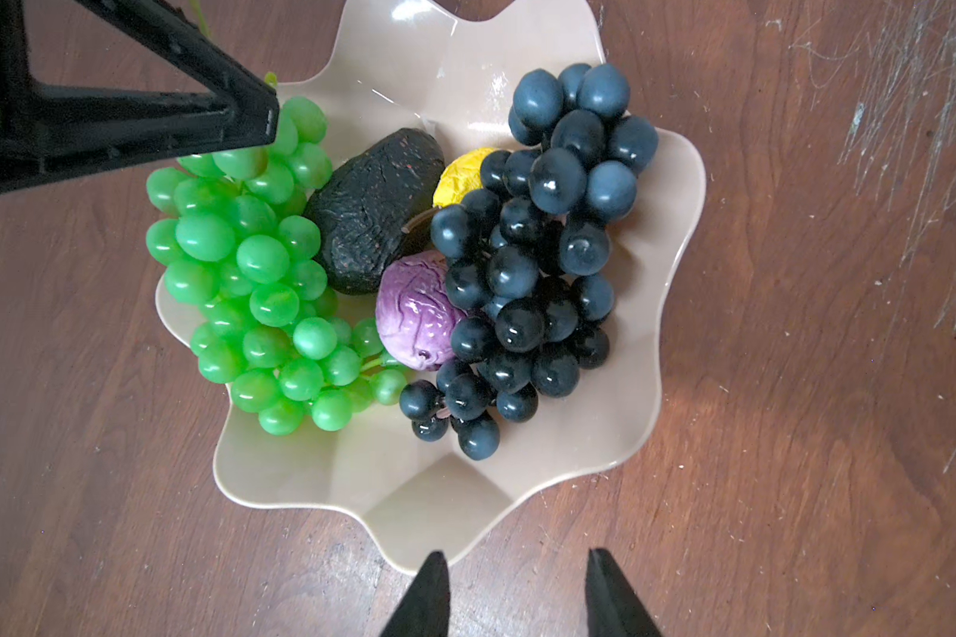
Q: Taking rightward in the camera view as positive, is the sideways position of the avocado minus that of the gripper positive or negative?
A: negative
Q: If the gripper moved sideways into the avocado, which side of the gripper, right or left, would trail behind the contact, as the camera sees it?
A: right
